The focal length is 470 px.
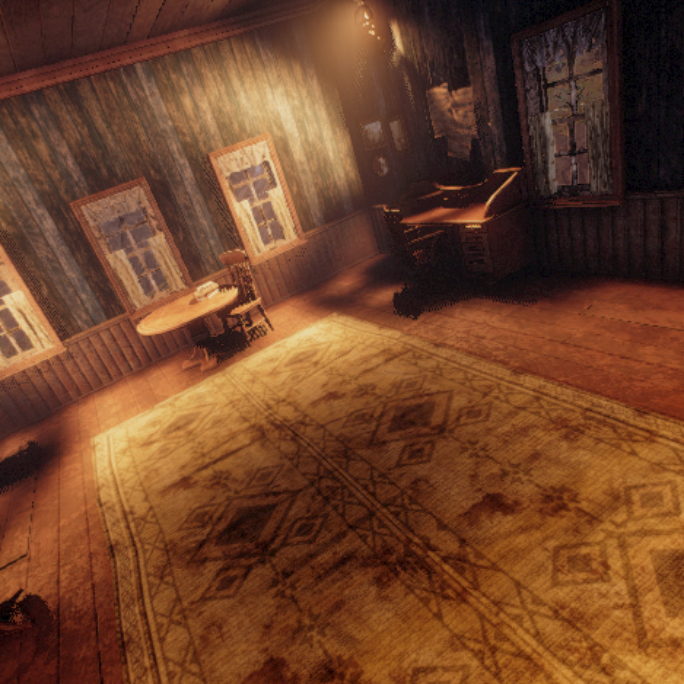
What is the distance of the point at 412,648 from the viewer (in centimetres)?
216

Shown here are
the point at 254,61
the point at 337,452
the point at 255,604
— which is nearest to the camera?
the point at 255,604

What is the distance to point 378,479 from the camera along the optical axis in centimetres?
325

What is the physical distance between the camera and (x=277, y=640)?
7.72 feet

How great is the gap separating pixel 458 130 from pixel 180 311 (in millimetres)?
4197

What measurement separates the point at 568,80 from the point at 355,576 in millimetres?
4895

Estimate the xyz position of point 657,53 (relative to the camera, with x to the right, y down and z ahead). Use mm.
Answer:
(2531, -2316, 4089)

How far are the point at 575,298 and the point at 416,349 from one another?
170 centimetres

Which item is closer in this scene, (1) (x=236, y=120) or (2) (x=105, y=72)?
(2) (x=105, y=72)

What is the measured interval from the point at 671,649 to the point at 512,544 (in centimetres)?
76

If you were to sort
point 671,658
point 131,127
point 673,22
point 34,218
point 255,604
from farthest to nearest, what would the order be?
point 131,127 > point 34,218 > point 673,22 > point 255,604 > point 671,658

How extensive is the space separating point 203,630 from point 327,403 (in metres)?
2.23

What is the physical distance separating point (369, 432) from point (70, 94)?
5.71 metres

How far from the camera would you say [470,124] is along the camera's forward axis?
5.87 meters

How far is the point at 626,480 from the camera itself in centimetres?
271

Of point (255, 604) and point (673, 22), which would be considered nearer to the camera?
point (255, 604)

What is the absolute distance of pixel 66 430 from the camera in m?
5.72

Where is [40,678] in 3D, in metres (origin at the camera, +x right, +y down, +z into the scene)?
(-1.81, 2.02, 2.57)

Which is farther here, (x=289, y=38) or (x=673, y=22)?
(x=289, y=38)

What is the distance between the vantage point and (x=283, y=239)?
7722mm

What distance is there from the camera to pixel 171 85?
6.44 meters

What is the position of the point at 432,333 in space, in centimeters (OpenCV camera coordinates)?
(97, -8, 518)

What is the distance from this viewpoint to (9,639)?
290 centimetres
